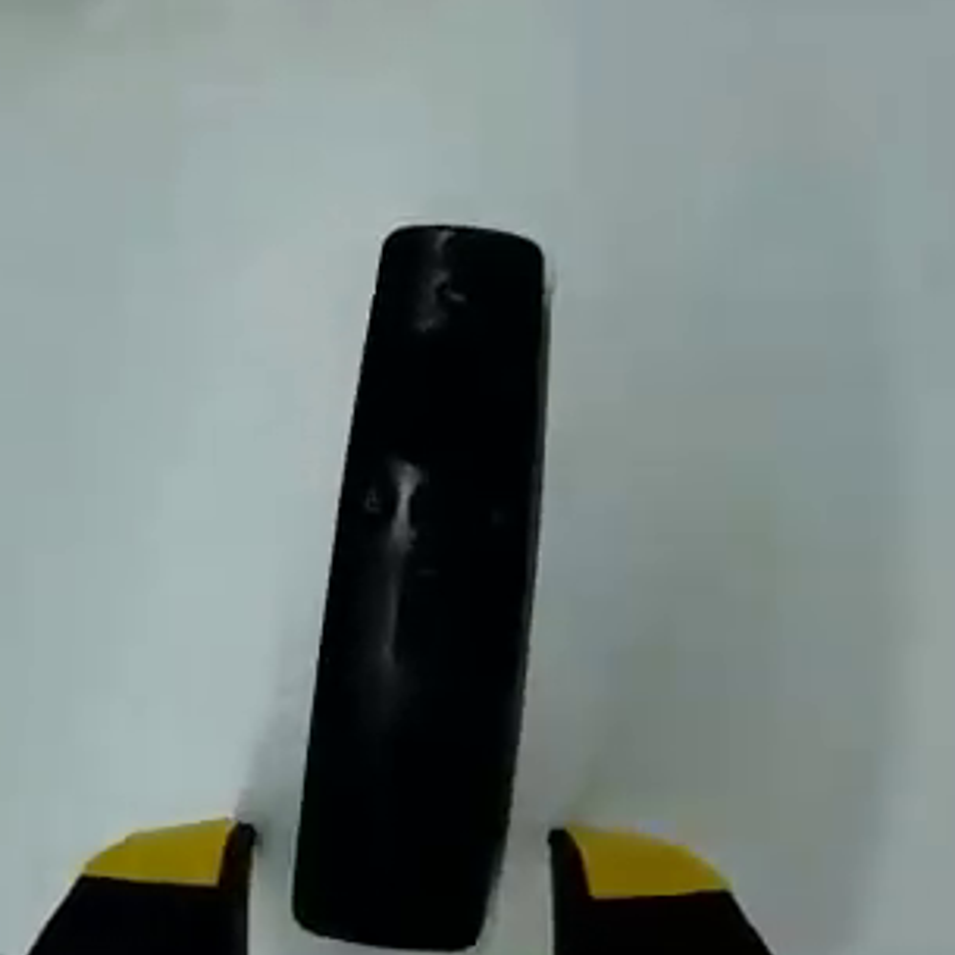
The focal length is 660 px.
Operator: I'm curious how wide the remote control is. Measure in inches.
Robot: 1.5 inches
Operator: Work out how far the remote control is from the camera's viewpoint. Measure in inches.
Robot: 4.8 inches
